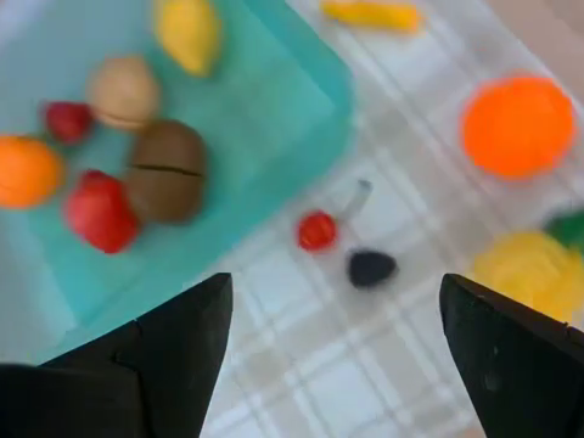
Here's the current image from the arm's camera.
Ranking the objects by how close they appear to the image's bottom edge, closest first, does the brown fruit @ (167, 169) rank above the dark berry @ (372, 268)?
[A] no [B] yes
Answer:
[A]
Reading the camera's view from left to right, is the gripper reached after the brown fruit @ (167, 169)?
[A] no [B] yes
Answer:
[B]
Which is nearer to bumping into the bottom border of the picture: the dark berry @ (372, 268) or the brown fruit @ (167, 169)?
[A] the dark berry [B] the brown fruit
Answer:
[A]
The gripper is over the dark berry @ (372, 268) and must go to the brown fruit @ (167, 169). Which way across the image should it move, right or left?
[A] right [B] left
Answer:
[B]
